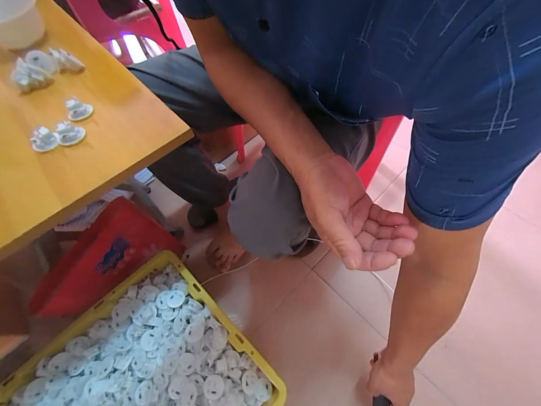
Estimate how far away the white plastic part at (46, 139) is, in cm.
29.2
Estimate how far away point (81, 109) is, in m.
0.315
